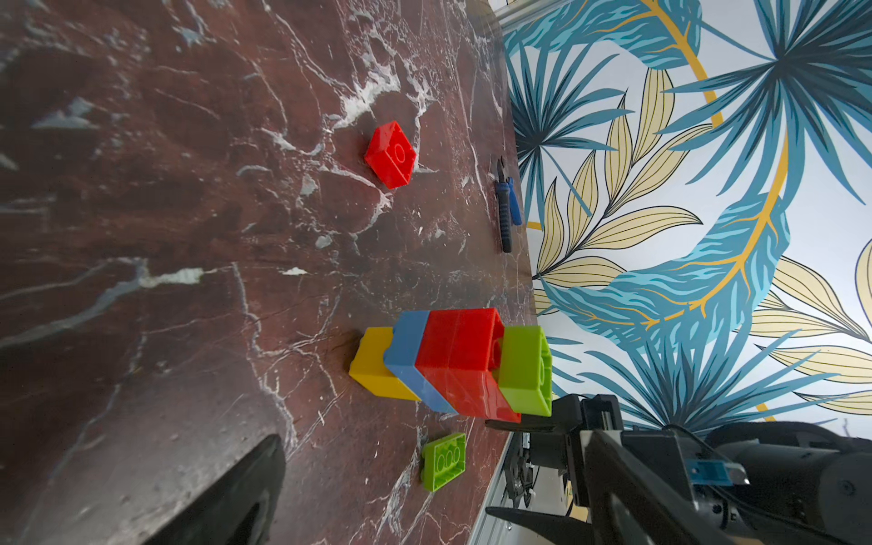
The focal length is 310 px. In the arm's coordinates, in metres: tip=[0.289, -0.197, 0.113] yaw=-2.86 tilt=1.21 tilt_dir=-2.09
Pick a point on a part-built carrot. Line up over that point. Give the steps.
Part-built carrot: pixel (448, 364)
Going straight down, the gripper lands at: (246, 416)
Offset right in the picture ≈ 0.046 m
Offset up in the picture ≈ 0.021 m
Picture right, in the arm's axes = (cos(yaw), sin(yaw)) = (cos(-2.86), sin(-2.86)) = (-0.961, -0.278)
Picture up, in the arm's axes = (-sin(yaw), cos(yaw)) = (0.278, -0.961)
Move = offset right × picture right + offset up × picture up = 0.046 × (-0.961, -0.278) + 0.021 × (0.278, -0.961) = (-0.038, -0.033) m
New position = tip + move = (0.289, -0.197) + (-0.038, -0.033) = (0.251, -0.230) m
Length of the move = √((-0.038)² + (-0.033)²) = 0.050 m
Lined up to begin with (within 0.02 m)? 0.050 ≥ 0.02, so no
